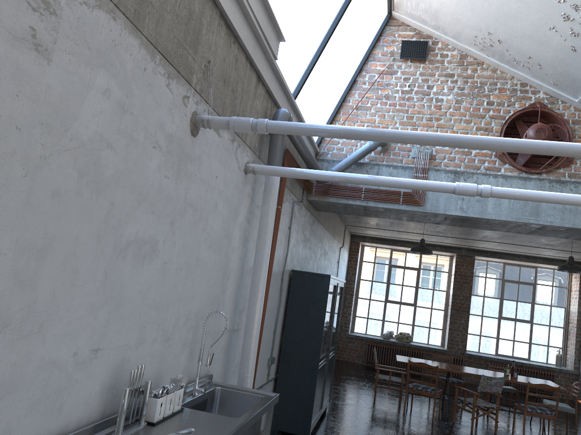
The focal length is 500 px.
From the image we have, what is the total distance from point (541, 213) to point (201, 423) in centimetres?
589

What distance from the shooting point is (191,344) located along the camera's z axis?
12.8 feet

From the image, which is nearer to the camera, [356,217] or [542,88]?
[542,88]

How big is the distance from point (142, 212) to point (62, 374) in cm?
98

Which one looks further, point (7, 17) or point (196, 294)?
point (196, 294)

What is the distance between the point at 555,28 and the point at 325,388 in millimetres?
6136

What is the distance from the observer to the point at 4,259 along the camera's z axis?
194 centimetres

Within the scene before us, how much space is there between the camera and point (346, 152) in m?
7.93

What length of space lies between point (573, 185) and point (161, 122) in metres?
6.28

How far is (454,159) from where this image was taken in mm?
7589

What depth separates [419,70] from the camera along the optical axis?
26.0 ft

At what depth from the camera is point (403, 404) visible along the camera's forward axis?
10.3 m

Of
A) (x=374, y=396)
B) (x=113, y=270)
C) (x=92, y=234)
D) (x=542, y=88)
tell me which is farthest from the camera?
(x=374, y=396)

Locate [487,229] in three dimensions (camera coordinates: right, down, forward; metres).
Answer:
(3.20, 0.19, 8.19)

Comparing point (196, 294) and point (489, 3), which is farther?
point (489, 3)

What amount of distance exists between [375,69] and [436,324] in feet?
33.4

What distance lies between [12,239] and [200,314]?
2.19 m

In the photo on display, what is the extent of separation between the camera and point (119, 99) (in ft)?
8.44

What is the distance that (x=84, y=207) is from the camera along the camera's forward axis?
2.39 meters

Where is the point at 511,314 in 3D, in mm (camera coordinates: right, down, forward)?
(6776, 2966, 15427)

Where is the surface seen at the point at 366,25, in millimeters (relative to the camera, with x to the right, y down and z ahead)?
(1121, -2829, 7390)

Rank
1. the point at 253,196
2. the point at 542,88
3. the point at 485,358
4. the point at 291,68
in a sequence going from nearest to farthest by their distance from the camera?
the point at 253,196
the point at 291,68
the point at 542,88
the point at 485,358

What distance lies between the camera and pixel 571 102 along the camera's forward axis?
7312mm
